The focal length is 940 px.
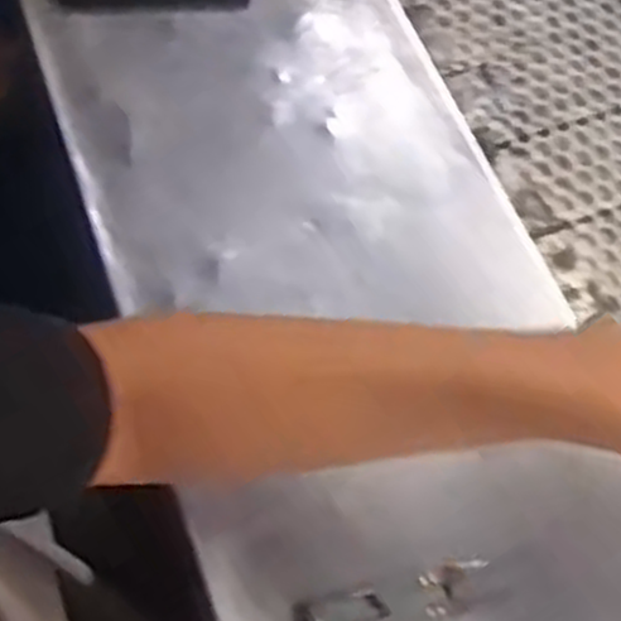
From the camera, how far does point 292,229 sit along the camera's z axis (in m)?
0.567

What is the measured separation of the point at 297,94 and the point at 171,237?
13.1 cm

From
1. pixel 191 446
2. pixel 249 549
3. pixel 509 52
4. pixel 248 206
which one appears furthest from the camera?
pixel 509 52

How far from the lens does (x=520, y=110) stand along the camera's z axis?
64.8cm

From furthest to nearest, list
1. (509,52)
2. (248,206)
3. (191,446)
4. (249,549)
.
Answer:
(509,52) → (248,206) → (249,549) → (191,446)

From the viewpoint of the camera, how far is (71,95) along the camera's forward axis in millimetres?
576

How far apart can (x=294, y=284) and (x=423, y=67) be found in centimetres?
17.7

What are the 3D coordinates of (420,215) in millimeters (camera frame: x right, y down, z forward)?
(64, -59, 578)

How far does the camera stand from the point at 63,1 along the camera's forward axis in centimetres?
61.2

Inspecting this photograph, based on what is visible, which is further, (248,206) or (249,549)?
(248,206)

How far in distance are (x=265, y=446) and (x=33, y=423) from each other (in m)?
0.098

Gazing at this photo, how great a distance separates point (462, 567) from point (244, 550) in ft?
0.360

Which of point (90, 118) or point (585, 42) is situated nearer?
point (90, 118)

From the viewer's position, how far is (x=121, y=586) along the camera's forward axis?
22.25 inches

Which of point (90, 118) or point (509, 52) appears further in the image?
point (509, 52)

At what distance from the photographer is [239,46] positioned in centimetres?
60.5

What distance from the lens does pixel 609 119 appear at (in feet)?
2.138

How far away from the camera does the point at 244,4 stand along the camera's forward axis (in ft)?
2.030

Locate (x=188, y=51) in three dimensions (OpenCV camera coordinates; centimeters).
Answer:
(-8.0, -17.1, 59.9)

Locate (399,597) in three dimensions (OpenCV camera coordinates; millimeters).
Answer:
(41, 139, 506)

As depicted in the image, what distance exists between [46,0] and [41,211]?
0.190 metres

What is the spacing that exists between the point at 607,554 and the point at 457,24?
0.359m

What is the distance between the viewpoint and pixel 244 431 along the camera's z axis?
0.397 meters
